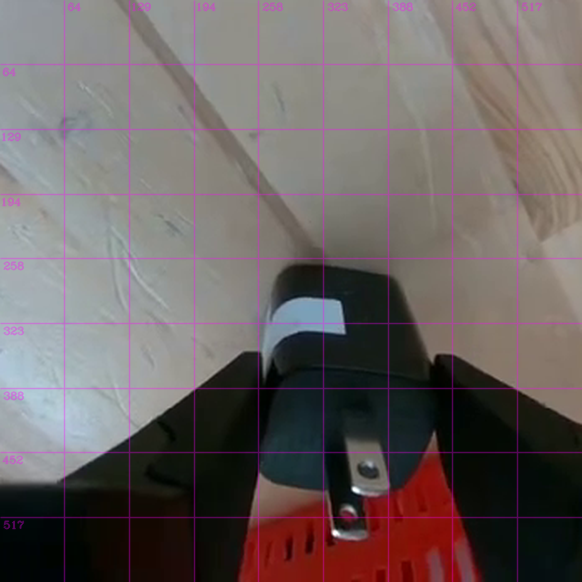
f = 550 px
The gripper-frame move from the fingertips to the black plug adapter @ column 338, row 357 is 0.00 meters to the left, 0.01 meters up and 0.01 meters back.
